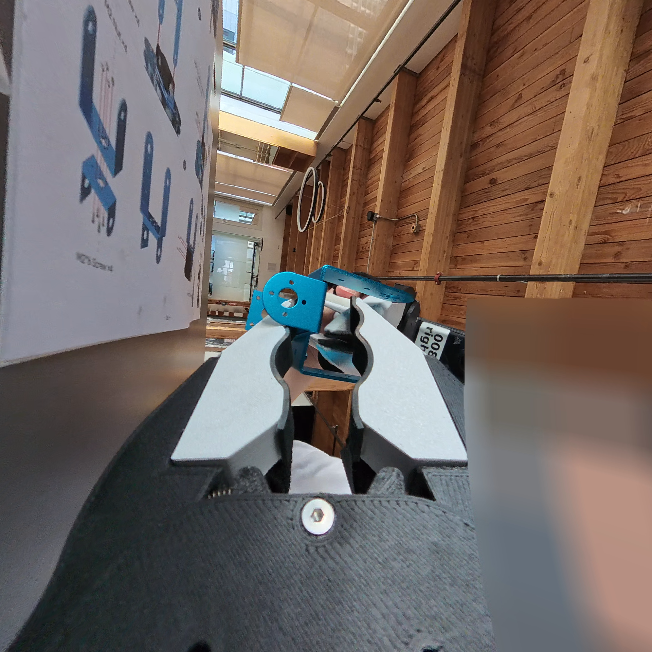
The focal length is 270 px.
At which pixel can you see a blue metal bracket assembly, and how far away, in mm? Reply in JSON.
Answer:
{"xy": [300, 300], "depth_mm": 117}

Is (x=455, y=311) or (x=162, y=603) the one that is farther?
(x=455, y=311)

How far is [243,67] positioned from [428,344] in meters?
6.15

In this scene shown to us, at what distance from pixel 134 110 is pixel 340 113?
5941 mm

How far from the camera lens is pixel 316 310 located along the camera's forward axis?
4.68 inches

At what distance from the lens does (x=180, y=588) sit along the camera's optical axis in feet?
0.14

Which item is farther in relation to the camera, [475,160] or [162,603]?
[475,160]

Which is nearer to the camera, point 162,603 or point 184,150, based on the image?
point 162,603

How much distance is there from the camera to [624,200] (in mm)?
1738

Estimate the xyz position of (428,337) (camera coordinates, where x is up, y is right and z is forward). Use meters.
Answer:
(-0.011, 0.101, 0.269)

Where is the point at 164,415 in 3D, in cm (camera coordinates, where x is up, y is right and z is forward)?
(-2.4, -4.4, 7.4)

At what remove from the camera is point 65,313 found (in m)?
0.07

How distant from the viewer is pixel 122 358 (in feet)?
0.36

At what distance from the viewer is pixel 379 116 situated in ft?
15.67

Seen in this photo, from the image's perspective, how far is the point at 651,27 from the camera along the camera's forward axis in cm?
167.9

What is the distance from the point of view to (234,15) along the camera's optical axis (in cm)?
355.2

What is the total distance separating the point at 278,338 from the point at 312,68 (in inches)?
215.48

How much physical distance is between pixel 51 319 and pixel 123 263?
42 mm
